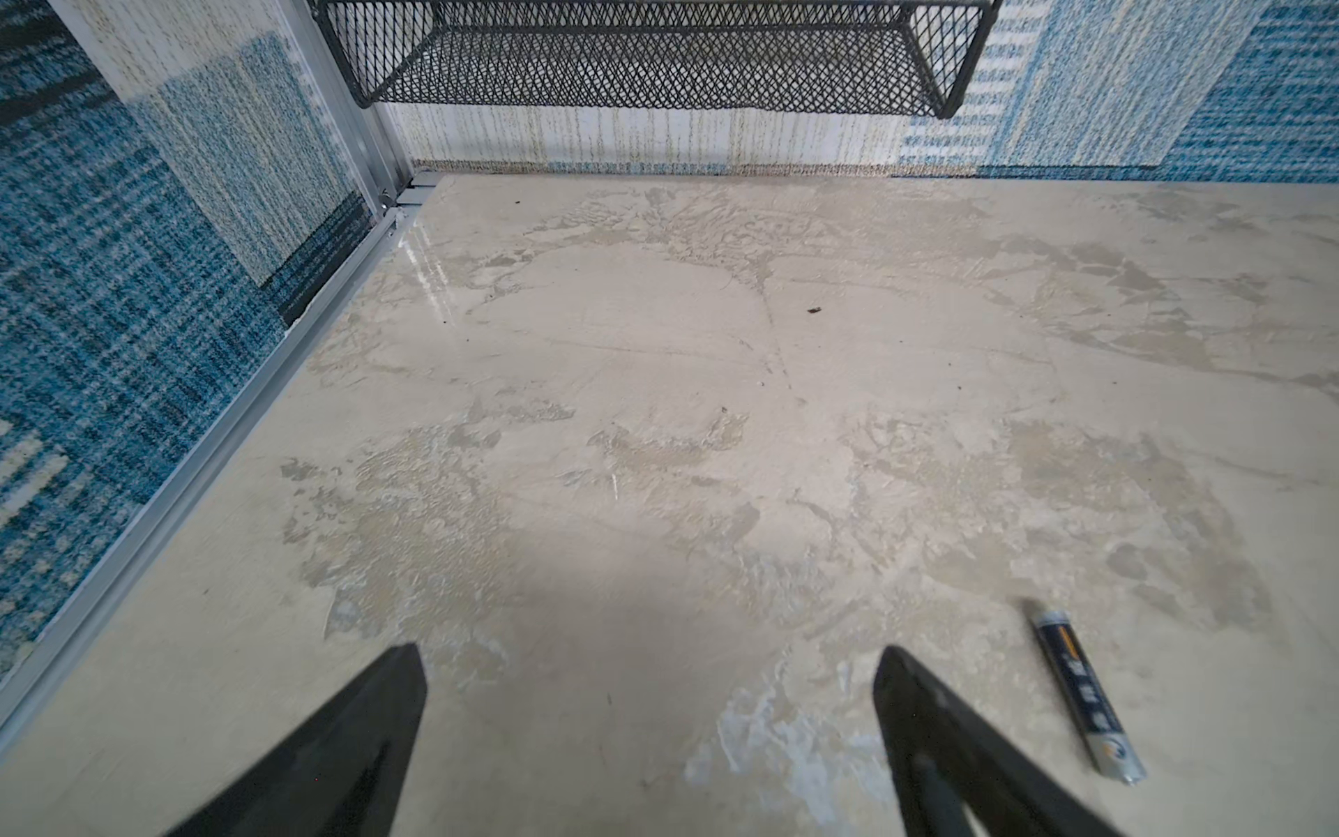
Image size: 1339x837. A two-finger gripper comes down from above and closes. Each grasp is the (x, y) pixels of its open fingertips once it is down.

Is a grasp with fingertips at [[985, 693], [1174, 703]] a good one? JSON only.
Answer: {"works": true}

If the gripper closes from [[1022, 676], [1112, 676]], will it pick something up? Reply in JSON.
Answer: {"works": true}

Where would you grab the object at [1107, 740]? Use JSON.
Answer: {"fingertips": [[1026, 697], [1129, 695]]}

